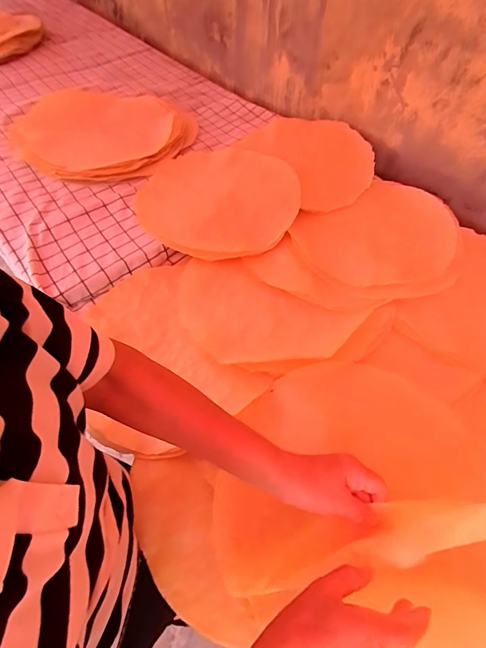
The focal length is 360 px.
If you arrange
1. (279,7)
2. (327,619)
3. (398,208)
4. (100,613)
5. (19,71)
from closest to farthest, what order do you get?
(327,619) < (100,613) < (398,208) < (279,7) < (19,71)

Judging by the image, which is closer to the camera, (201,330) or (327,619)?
(327,619)

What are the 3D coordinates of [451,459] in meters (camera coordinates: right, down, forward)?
(0.290, 0.187, 0.503)

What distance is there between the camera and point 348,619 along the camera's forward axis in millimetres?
290

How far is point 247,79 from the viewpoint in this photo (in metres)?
1.157

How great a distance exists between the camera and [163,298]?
67.3 cm

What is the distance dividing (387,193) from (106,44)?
1.244 meters

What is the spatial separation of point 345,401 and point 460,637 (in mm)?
276

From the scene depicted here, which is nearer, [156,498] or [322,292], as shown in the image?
[156,498]

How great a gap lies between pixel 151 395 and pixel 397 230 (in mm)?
602

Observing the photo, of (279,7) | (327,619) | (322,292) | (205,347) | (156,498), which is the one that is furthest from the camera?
(279,7)

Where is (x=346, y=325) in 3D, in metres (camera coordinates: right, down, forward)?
(0.180, 0.000, 0.616)

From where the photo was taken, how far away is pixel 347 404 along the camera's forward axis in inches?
21.28

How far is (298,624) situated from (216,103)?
1.215m

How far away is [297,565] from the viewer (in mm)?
410

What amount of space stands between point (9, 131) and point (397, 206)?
1.014m

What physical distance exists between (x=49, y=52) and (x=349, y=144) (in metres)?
1.163

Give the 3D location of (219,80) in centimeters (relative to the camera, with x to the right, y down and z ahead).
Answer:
(-8.6, -88.1, 124.7)

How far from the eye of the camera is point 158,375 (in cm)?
39.2

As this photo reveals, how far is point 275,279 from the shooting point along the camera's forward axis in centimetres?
68.6

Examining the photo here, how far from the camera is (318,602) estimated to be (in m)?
0.310

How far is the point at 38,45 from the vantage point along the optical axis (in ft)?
4.178

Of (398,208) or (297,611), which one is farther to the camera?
(398,208)
